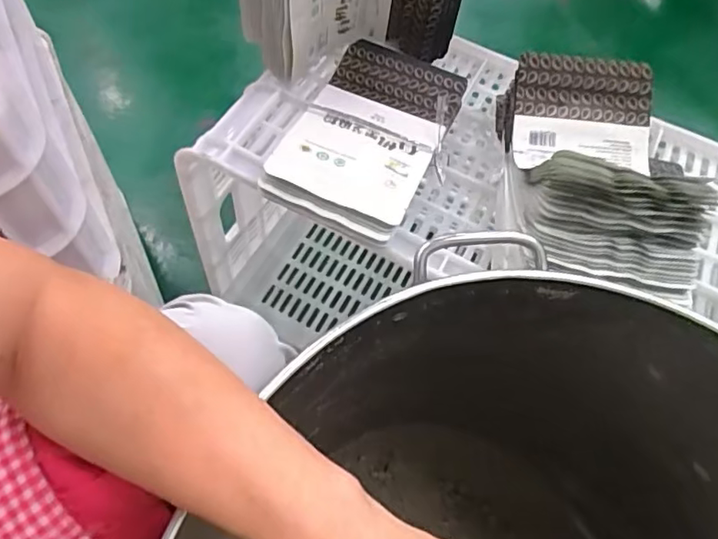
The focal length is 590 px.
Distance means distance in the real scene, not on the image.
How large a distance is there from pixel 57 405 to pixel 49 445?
46 millimetres

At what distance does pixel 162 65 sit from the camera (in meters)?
1.28

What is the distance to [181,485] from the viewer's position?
305mm

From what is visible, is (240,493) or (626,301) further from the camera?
(626,301)

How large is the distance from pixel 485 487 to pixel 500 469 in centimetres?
4.0

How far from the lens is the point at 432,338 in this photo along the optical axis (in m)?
0.50

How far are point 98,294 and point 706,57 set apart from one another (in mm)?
1620

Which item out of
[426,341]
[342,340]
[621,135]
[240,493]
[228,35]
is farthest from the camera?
[228,35]

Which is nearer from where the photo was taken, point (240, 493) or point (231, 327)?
point (240, 493)

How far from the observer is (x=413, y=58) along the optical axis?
2.147 ft

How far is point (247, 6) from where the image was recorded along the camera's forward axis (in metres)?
0.62

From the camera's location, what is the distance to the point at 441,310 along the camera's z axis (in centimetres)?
44.7

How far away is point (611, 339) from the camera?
1.575 feet

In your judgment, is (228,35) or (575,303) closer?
(575,303)

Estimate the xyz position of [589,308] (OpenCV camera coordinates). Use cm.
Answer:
(17.1, 2.7, 44.3)

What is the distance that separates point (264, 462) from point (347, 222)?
271 mm

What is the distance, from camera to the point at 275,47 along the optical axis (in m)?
0.65

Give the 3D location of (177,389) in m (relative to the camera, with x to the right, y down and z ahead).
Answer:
(-0.094, 0.060, 0.311)

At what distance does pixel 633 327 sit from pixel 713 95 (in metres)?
1.21

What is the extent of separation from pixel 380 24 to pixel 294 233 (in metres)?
0.41

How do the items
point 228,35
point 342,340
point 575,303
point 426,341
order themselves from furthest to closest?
point 228,35, point 426,341, point 575,303, point 342,340

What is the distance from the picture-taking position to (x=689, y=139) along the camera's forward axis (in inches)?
26.59

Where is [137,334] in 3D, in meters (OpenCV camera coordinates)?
(-0.118, 0.033, 0.317)
